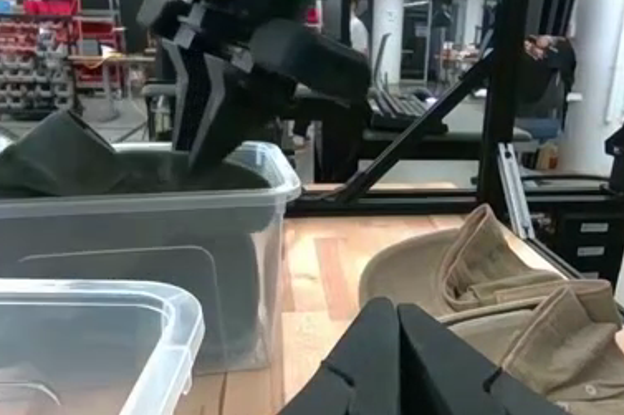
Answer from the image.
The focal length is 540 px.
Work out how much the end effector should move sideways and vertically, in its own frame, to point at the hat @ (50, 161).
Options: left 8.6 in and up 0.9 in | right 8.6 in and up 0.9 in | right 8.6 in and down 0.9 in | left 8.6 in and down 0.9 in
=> left 8.6 in and down 0.9 in
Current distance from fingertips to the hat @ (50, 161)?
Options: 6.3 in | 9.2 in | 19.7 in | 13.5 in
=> 13.5 in
